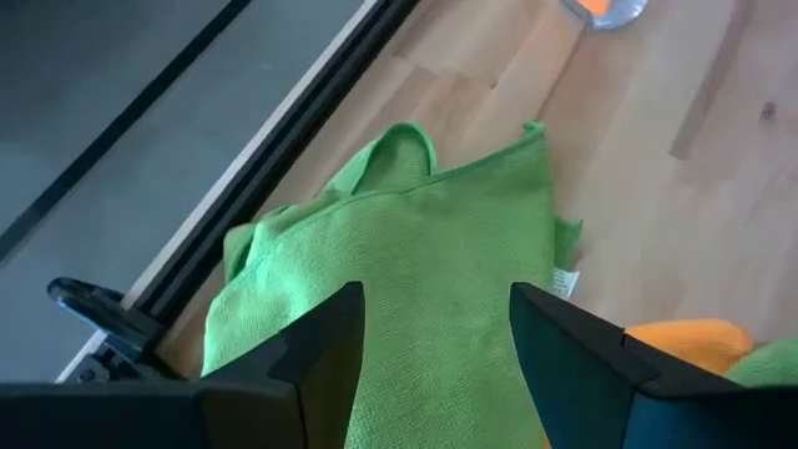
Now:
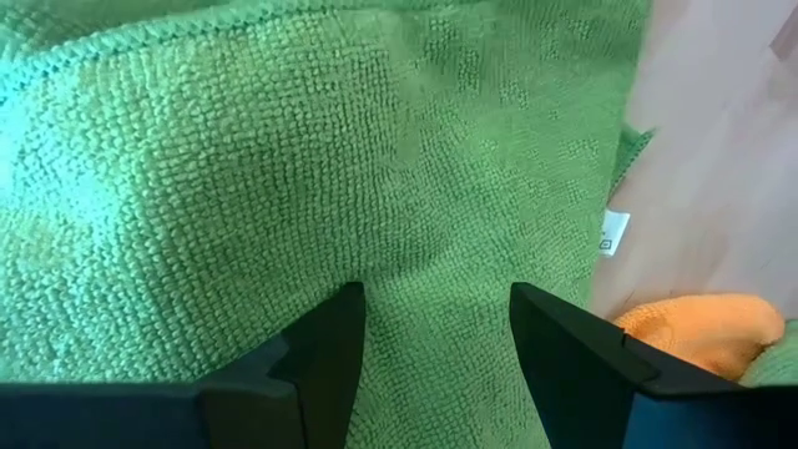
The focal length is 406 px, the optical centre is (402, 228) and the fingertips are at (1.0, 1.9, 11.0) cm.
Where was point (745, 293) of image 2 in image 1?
[709, 317]
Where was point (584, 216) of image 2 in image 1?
[535, 275]
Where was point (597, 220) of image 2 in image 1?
[547, 276]
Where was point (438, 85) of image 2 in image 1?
[424, 220]
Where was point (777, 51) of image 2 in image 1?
[676, 155]
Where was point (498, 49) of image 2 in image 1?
[455, 198]
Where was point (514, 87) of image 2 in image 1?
[470, 214]
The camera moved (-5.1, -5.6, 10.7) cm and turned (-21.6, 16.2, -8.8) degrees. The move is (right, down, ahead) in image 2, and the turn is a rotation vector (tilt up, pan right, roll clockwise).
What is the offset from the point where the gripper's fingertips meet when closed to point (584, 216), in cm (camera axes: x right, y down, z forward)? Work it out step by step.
In image 1: (535, 275)
Lens distortion: small
Without the rotation = (535, 275) rotated by (21.6, -16.2, 8.8) degrees = (420, 131)
Parallax in x = 420 - 584 = -164 px
Pixels from centre = 420 - 402 = 18 px
Depth = (focal length * move right - pixels from centre * move ahead) / parallax = (406 * (-5.1) - 18 * 10.7) / (-164) = (-2070.6 - 192.6) / (-164) = -2263.2 / (-164) = 13.8 cm
Right of the camera = (x - centre x) * depth / focal length = (584 - 402) * 13.8 / 406 = 6.2 cm
Down from the camera = (y - centre y) * depth / focal length = (216 - 228) * 13.8 / 406 = -0.4 cm
From the fingertips = (right, down, depth) - fingertips = (6.2, -0.4, 13.8) - (1.0, 1.9, 11.0) = (5.2, -2.3, 2.8) cm
Between the fingers? no
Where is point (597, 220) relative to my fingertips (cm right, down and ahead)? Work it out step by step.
In image 1: (547, 276)
Lens distortion: small
Without the rotation = (547, 276) rotated by (21.6, -16.2, 8.8) degrees = (430, 134)
Parallax in x = 430 - 597 = -167 px
Pixels from centre = 430 - 402 = 28 px
Depth = (focal length * move right - pixels from centre * move ahead) / parallax = (406 * (-5.1) - 28 * 10.7) / (-167) = (-2070.6 - 299.6) / (-167) = -2370.2 / (-167) = 14.2 cm
Right of the camera = (x - centre x) * depth / focal length = (597 - 402) * 14.2 / 406 = 6.8 cm
Down from the camera = (y - centre y) * depth / focal length = (220 - 228) * 14.2 / 406 = -0.3 cm
From the fingertips = (right, down, depth) - fingertips = (6.8, -0.3, 14.2) - (1.0, 1.9, 11.0) = (5.8, -2.2, 3.2) cm
Between the fingers? no
